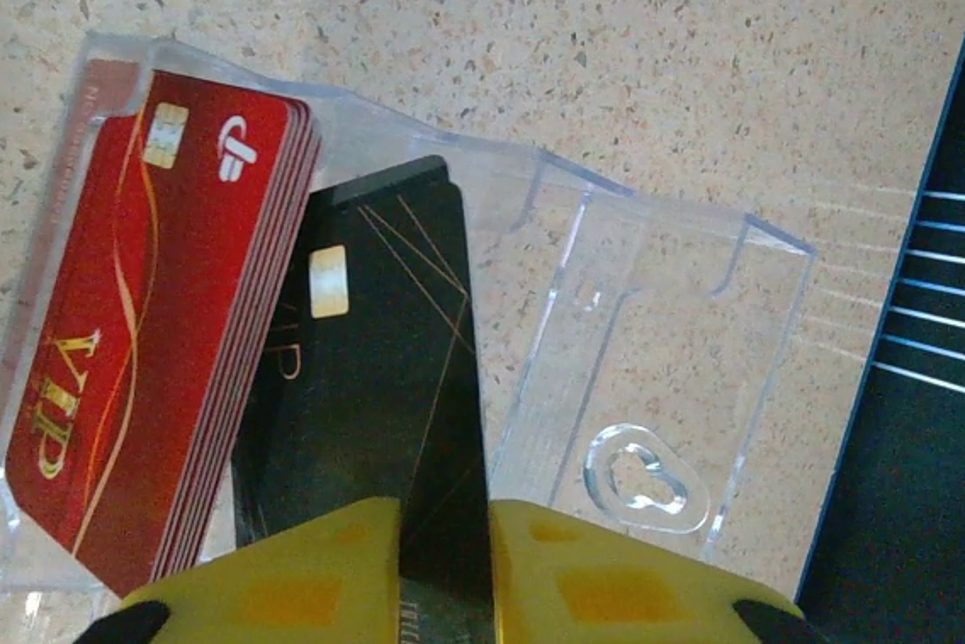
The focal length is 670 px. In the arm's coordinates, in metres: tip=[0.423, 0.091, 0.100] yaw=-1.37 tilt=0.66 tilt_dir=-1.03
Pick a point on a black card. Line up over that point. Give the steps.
Black card: at (374, 379)
Where the gripper would land: (445, 530)
Error right in the picture: about -0.001 m
Error up in the picture: about 0.019 m
Picture right, in the arm's axes = (cos(yaw), sin(yaw)) = (cos(-1.37), sin(-1.37)) = (0.199, -0.980)
Picture up, in the arm's axes = (-sin(yaw), cos(yaw)) = (0.980, 0.199)
Move = error right * picture right + error up * picture up = -0.001 * (0.199, -0.980) + 0.019 * (0.980, 0.199) = (0.018, 0.005) m
New position = tip + move = (0.423, 0.091) + (0.018, 0.005) = (0.441, 0.096) m
Distance to move = sqrt(0.018^2 + 0.005^2) = 0.019 m
Lined up before the move (within 0.02 m)? 0.019 < 0.02, so yes
